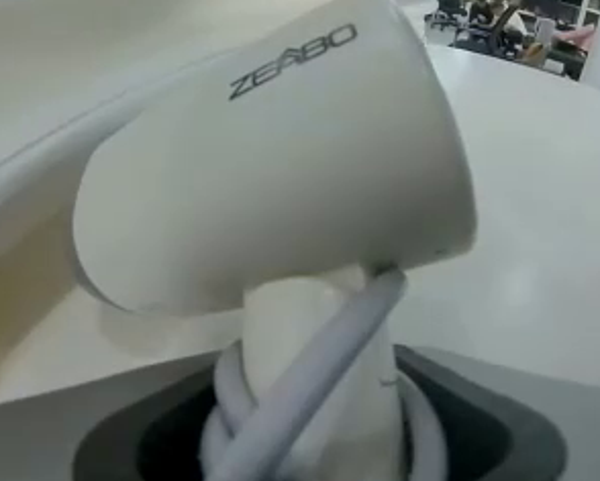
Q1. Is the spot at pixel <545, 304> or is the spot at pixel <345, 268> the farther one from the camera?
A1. the spot at pixel <545, 304>

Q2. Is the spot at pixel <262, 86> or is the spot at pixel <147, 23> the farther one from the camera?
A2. the spot at pixel <147, 23>

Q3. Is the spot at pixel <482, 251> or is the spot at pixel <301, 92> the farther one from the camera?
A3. the spot at pixel <482, 251>

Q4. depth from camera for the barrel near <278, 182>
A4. 7.2 cm

